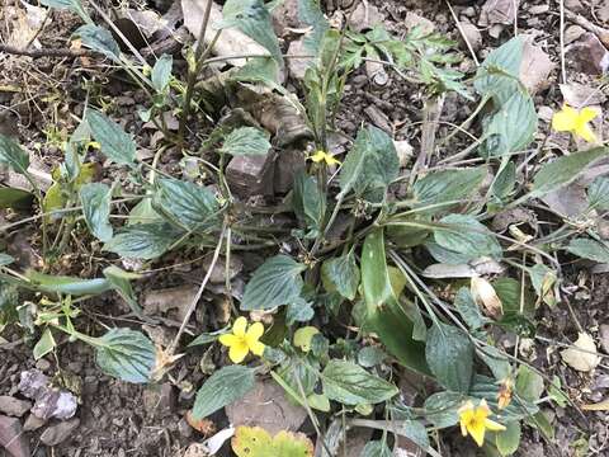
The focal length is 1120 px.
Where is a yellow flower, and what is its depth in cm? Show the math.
Location: (244, 340)
Edge pixels: (229, 356), (261, 324)
Apparent span = √((261 - 229)² + (356 - 324)²) = 45 px
True span ≈ 1.9 cm
Depth = focal length · true span / apparent span = 1120 · 1.9 / 45 = 47.3 cm
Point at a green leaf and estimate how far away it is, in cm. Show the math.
Location: (387, 306)
Edge pixels: (366, 238), (409, 367)
Apparent span = √((409 - 366)² + (367 - 238)²) = 136 px
True span ≈ 6.1 cm
Depth = focal length · true span / apparent span = 1120 · 6.1 / 136 = 50.2 cm
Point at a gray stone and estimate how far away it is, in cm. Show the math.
Location: (60, 432)
Edge pixels: (41, 441), (79, 420)
Apparent span = √((79 - 41)² + (441 - 420)²) = 43 px
True span ≈ 2.0 cm
Depth = focal length · true span / apparent span = 1120 · 2.0 / 43 = 52.1 cm
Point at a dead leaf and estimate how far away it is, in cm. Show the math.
Location: (486, 297)
Edge pixels: (473, 277), (500, 316)
Apparent span = √((500 - 473)² + (316 - 277)²) = 47 px
True span ≈ 2.1 cm
Depth = focal length · true span / apparent span = 1120 · 2.1 / 47 = 50.0 cm
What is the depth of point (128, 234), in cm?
49.5
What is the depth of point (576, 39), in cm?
59.7
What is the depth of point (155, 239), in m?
0.495
